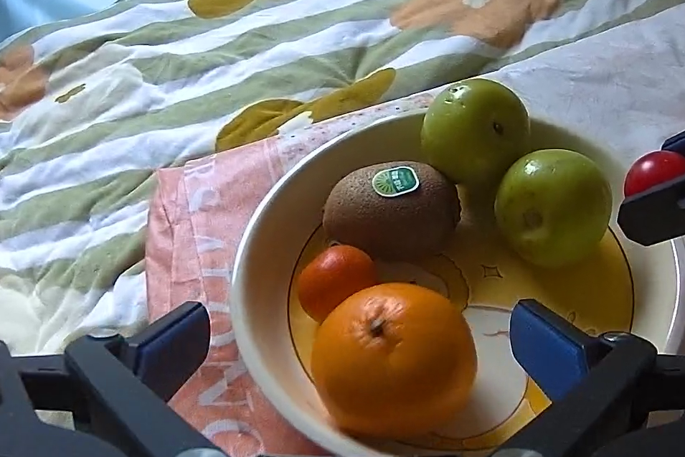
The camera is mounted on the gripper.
Question: If this image loads line by line from the top down, which of the small tangerine @ (335, 280) or the kiwi appears on screen first?
A. the small tangerine
B. the kiwi
Answer: B.

Question: If fog creeps into the image from the bottom edge, which of the kiwi or the small tangerine @ (335, 280) is swallowed first?
A. the small tangerine
B. the kiwi
Answer: A.

